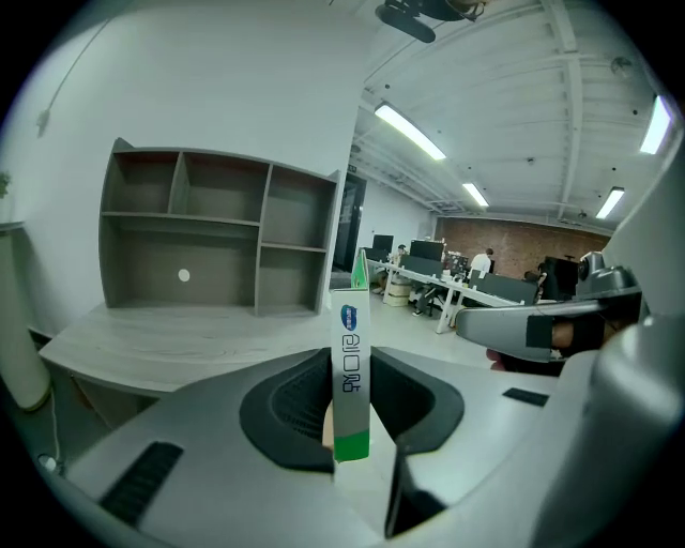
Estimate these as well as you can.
- the spot at (466, 193) depth (from camera): 3.05 m.
- the spot at (408, 315) depth (from camera): 2.54 m.
- the spot at (297, 210) depth (from camera): 0.64 m.
- the spot at (437, 337) depth (from camera): 1.92 m.
- the spot at (300, 291) depth (from camera): 0.73 m.
